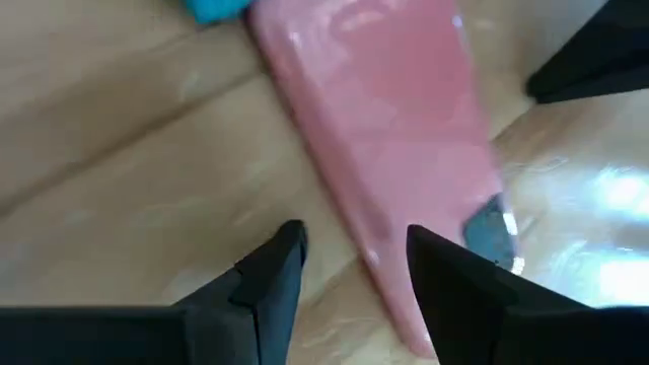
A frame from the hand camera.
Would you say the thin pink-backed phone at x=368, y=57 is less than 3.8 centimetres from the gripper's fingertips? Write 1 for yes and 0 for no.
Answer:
0
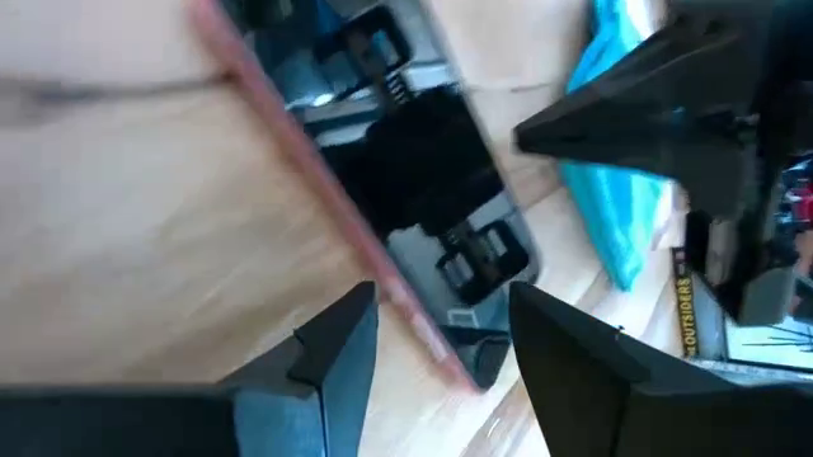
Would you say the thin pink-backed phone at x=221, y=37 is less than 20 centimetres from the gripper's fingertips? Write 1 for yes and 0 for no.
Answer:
1
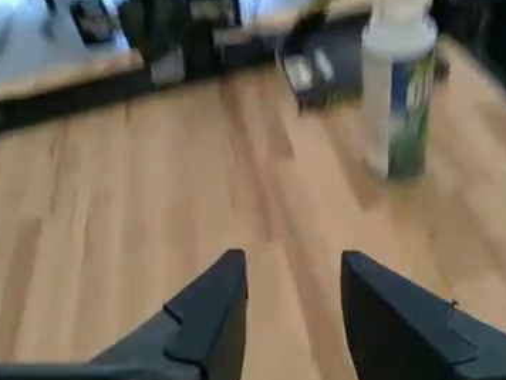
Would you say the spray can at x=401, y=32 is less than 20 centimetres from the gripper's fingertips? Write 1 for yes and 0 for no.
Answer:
0
